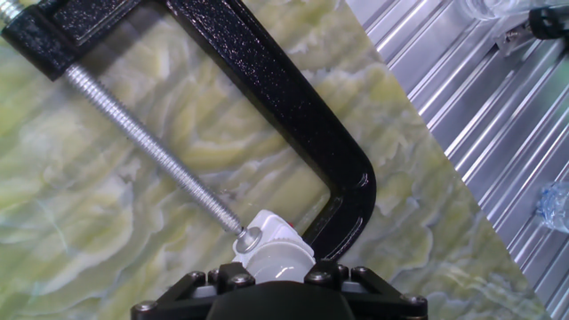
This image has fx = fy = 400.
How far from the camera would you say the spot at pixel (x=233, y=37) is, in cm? 30.0 centimetres.
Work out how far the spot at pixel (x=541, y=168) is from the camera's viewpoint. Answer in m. 0.490 metres.
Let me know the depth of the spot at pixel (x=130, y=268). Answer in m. 0.298 metres.
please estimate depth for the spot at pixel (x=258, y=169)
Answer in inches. 13.1 inches.
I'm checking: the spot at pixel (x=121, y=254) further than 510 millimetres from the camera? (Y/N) N.
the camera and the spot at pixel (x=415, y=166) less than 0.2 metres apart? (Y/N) N.
